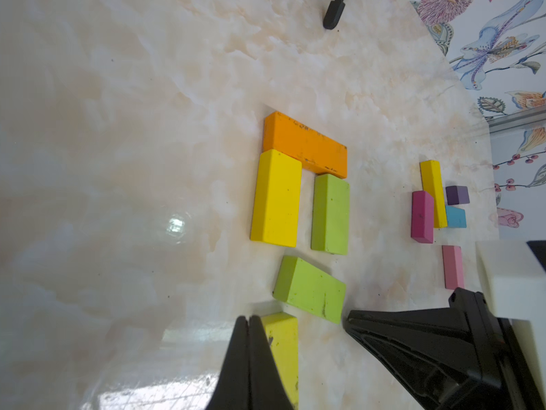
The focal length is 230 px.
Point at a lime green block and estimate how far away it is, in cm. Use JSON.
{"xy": [305, 288], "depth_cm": 16.3}
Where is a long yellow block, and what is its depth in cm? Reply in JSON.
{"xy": [431, 169], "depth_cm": 32.6}
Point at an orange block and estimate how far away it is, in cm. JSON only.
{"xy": [321, 154], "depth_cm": 18.8}
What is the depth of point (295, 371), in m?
0.150
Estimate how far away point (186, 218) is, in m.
0.134
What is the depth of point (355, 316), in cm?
19.6
